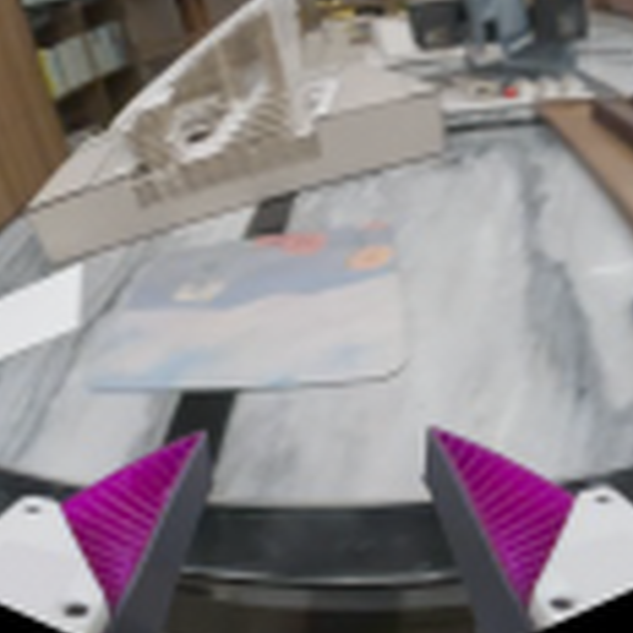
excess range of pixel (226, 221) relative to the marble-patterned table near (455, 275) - 17.3cm
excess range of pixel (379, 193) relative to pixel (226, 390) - 19.9cm
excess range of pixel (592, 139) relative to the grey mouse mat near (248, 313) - 12.5cm
